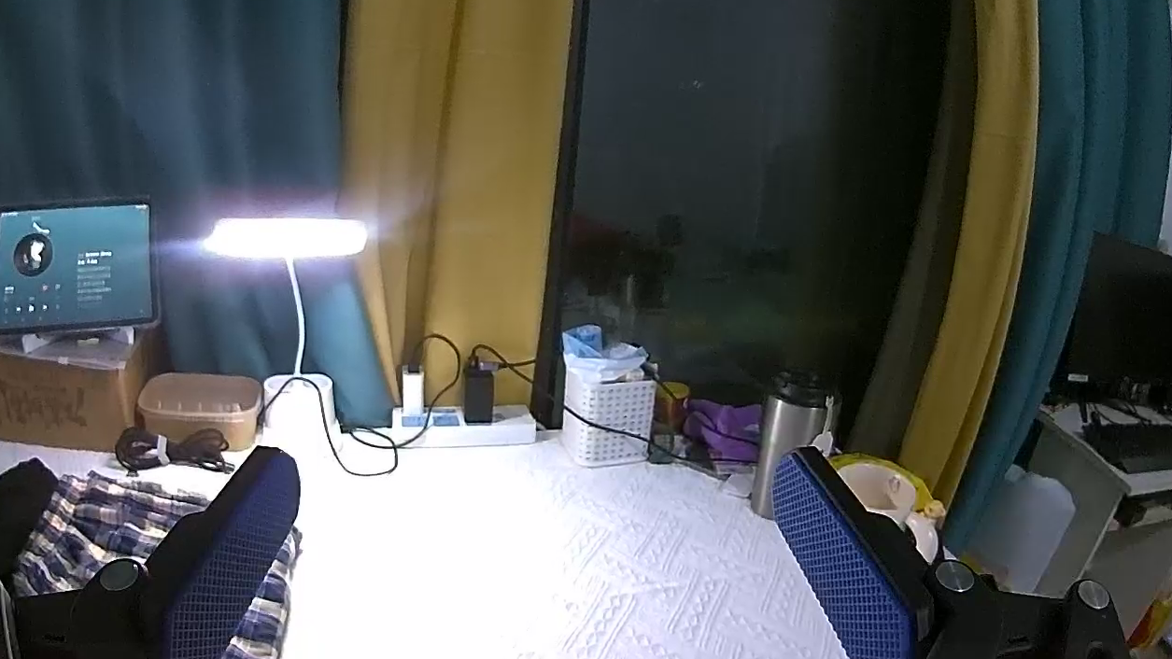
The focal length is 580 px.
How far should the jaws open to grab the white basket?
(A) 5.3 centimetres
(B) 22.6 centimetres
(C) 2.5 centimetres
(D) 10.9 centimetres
(D) 10.9 centimetres
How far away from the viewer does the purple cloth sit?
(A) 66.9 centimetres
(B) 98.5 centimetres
(A) 66.9 centimetres
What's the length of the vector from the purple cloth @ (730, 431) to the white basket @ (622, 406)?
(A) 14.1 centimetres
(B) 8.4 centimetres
(A) 14.1 centimetres
